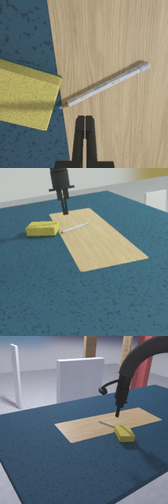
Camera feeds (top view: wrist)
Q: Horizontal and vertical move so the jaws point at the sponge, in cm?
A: left by 9.6 centimetres, up by 2.4 centimetres
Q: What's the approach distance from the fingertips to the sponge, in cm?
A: 2.7 centimetres
